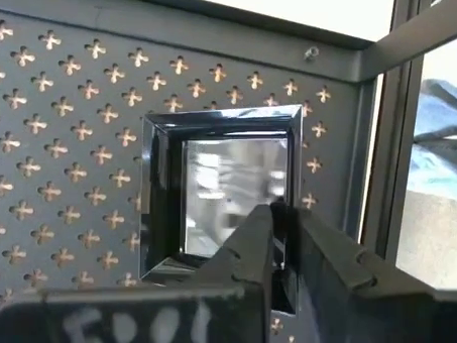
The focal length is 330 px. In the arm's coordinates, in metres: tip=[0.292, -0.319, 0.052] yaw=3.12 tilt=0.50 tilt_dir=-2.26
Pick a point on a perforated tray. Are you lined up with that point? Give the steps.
Perforated tray: pixel (24, 112)
Going straight down, the gripper lands at: (257, 211)
Offset right in the image ≈ -0.089 m
Offset up in the image ≈ 0.040 m
Image right, in the arm's axes = (cos(yaw), sin(yaw)) = (cos(3.12), sin(3.12)) = (-1.000, 0.022)
Image up, in the arm's axes = (-sin(yaw), cos(yaw)) = (-0.022, -1.000)
Move = offset right · image right + offset up · image up = -0.089 · (-1.000, 0.022) + 0.040 · (-0.022, -1.000) = (0.088, -0.042) m
Target = tip + move = (0.292, -0.319) + (0.088, -0.042) = (0.380, -0.361) m
Distance to move = √(0.088² + (-0.042)²) = 0.098 m
Lined up (within 0.02 m)? 0.098 ≥ 0.02, so no
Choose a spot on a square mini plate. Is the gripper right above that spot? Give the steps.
Square mini plate: pixel (222, 193)
Going straight down, the gripper lands at: (257, 211)
Offset right in the image ≈ -0.018 m
Offset up in the image ≈ 0.010 m
Image right, in the arm's axes = (cos(yaw), sin(yaw)) = (cos(3.12), sin(3.12)) = (-1.000, 0.022)
Image up, in the arm's axes = (-sin(yaw), cos(yaw)) = (-0.022, -1.000)
Move = offset right · image right + offset up · image up = -0.018 · (-1.000, 0.022) + 0.010 · (-0.022, -1.000) = (0.018, -0.010) m
Target = tip + move = (0.292, -0.319) + (0.018, -0.010) = (0.310, -0.329) m
Distance to move = √(0.018² + (-0.010)²) = 0.021 m
Lined up (within 0.02 m)? 0.021 ≥ 0.02, so no
